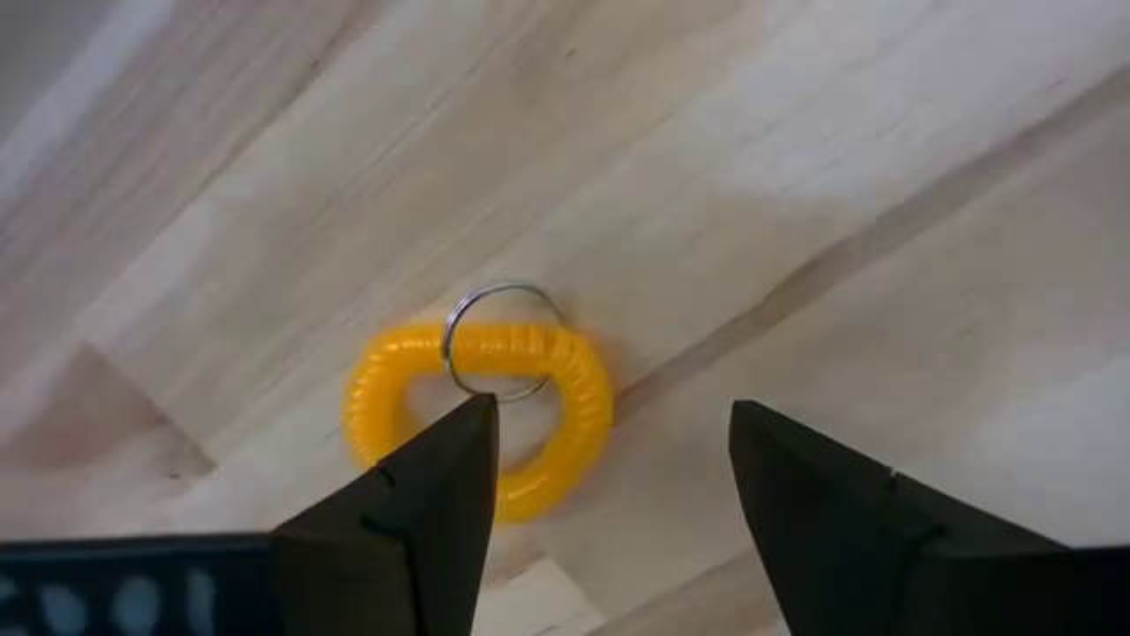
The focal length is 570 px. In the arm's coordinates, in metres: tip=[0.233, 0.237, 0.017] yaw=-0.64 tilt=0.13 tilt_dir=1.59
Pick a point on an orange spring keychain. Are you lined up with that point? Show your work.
Orange spring keychain: pixel (548, 352)
Spot straight below the gripper: (622, 371)
Offset right in the image ≈ -0.016 m
Offset up in the image ≈ 0.008 m
Image right, in the arm's axes = (cos(yaw), sin(yaw)) = (cos(-0.64), sin(-0.64)) = (0.802, -0.597)
Image up, in the arm's axes = (-sin(yaw), cos(yaw)) = (0.597, 0.802)
Move = offset right × image right + offset up × image up = -0.016 × (0.802, -0.597) + 0.008 × (0.597, 0.802) = (-0.008, 0.016) m
Goal = tip + move = (0.233, 0.237) + (-0.008, 0.016) = (0.225, 0.253) m
Length of the move = √((-0.008)² + 0.016²) = 0.018 m
Lined up (within 0.02 m)? 0.018 < 0.02, so yes
